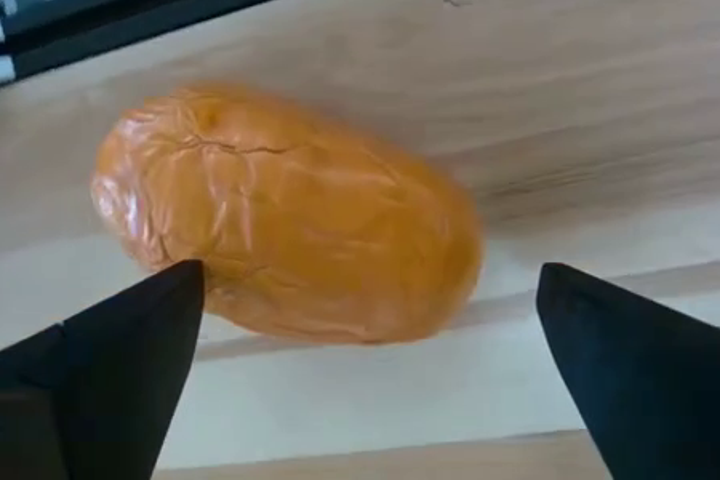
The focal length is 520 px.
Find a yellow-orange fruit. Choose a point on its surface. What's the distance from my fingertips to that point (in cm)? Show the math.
Where the fingertips would meet: at (376, 284), depth ≈ 10.9 cm
Yellow-orange fruit: at (328, 226), depth ≈ 11.9 cm
Forward = object depth − fingertip depth = 11.9 − 10.9 = 1.0 cm
Right of the fingertips ≈ -1.0 cm
Down from the fingertips ≈ -1.2 cm
Distance = √(forward² + right² + down²) = √(1.0² + (-1.0)² + (-1.2)²) = 1.9 cm
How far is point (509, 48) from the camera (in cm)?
12.9
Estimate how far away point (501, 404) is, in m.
0.143
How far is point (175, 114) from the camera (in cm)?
12.7
